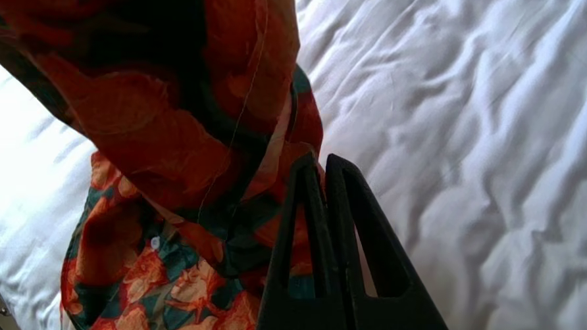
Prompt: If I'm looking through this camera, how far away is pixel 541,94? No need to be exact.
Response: About 377 millimeters.

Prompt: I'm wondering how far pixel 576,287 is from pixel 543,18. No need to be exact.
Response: About 251 millimeters.

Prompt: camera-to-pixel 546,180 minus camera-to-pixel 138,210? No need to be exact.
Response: About -94 millimeters.

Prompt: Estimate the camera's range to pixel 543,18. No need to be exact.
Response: About 405 millimeters.

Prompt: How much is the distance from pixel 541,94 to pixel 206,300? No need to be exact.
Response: About 357 millimeters.

